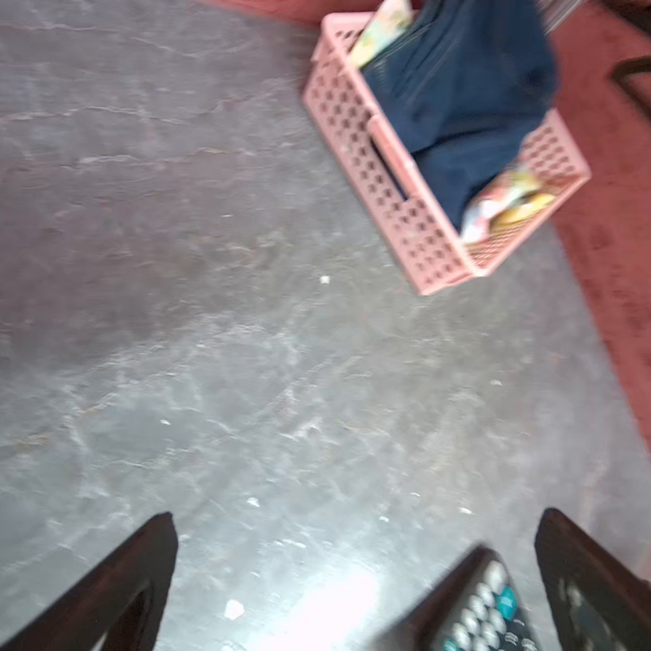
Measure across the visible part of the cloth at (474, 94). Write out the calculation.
Real size ≈ 17.2 cm
Endpoints: (407, 32), (522, 139)
Apparent size = √((522 − 407)² + (139 − 32)²) = 157 px
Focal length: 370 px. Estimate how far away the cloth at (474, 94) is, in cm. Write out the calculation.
Depth = focal length × real size ÷ apparent size = 370 × 17.2 ÷ 157 = 40.5 cm
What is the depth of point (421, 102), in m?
0.389
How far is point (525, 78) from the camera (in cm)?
44.4
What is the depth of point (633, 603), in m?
0.065
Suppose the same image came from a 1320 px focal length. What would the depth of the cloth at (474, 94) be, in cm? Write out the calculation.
Depth = focal length × real size ÷ apparent size = 1320 × 17.2 ÷ 157 = 144.6 cm
